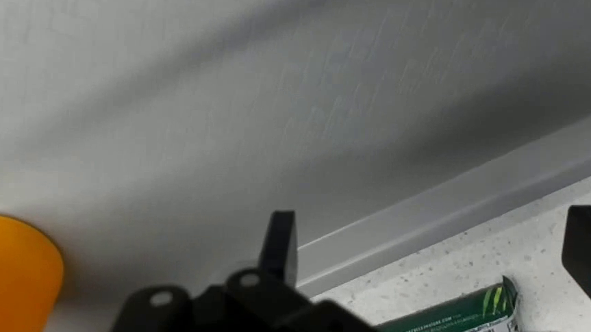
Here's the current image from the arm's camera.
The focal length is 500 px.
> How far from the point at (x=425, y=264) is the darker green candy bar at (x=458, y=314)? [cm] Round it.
around 3 centimeters
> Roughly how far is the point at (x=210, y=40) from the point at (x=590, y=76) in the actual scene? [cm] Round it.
around 17 centimeters
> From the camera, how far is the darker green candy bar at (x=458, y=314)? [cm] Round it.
around 27 centimeters
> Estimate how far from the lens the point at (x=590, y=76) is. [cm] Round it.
around 21 centimeters
